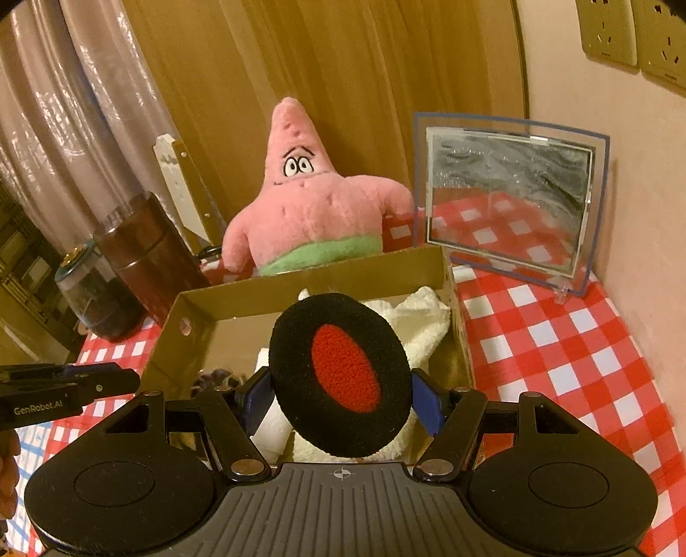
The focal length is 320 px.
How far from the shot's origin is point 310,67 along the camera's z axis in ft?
1.135

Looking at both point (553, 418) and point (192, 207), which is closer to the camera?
point (553, 418)

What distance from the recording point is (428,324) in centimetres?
28.1

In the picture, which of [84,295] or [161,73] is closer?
[161,73]

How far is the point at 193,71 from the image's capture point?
33.3 centimetres

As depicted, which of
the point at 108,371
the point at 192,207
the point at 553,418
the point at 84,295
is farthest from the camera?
the point at 192,207

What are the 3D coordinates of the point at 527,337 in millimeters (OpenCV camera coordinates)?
(185, 56, 281)

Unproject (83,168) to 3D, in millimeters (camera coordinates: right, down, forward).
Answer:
(-1295, -575, 1154)

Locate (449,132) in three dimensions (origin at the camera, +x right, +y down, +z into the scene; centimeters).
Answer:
(11.4, -15.8, 30.8)

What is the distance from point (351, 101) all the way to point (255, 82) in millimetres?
128

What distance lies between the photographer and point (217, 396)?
0.087 m

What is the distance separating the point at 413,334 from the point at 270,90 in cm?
34.7

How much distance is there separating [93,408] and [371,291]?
45.8 cm

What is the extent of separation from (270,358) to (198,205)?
35.93 inches

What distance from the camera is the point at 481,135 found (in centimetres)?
28.8

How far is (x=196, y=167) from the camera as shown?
1.421 feet

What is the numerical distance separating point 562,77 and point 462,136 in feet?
0.549

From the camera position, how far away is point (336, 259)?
0.345 metres

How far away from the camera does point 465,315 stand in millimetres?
323

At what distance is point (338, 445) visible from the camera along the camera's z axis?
11.9 cm

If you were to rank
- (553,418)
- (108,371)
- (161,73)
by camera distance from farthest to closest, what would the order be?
(161,73)
(108,371)
(553,418)

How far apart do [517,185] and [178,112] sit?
0.440 metres
